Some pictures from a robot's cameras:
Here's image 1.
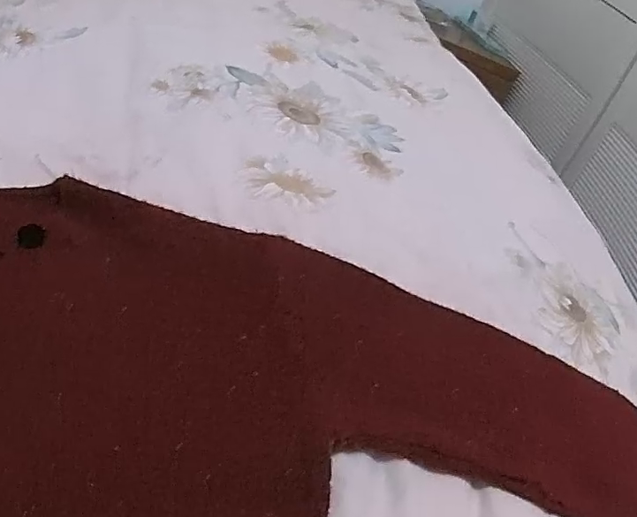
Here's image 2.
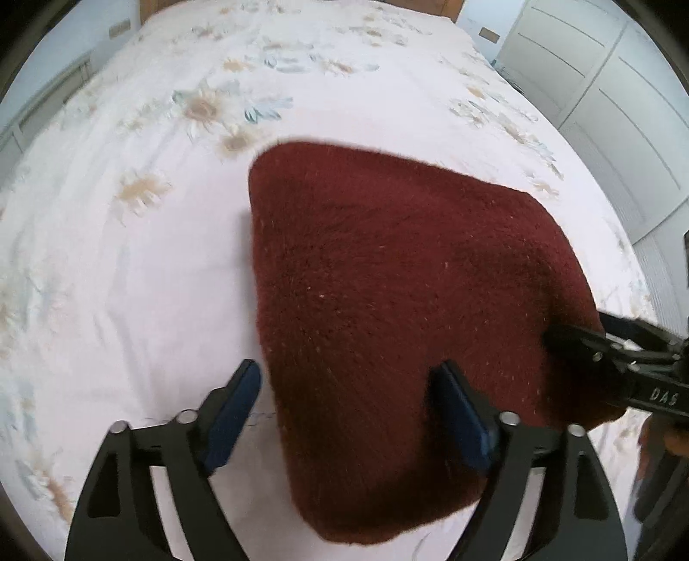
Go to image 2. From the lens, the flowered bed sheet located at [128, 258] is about 173 millimeters away.
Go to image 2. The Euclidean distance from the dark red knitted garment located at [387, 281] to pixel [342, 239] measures 32 millimeters.
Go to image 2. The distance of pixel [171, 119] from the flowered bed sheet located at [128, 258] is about 232 millimeters.
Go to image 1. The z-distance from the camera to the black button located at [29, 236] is 349 millimeters.
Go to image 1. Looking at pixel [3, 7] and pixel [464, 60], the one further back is pixel [464, 60].
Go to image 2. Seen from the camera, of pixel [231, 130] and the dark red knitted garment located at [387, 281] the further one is pixel [231, 130].
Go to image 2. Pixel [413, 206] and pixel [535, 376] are 127 millimeters apart.
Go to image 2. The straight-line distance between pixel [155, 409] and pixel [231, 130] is 298 millimeters.
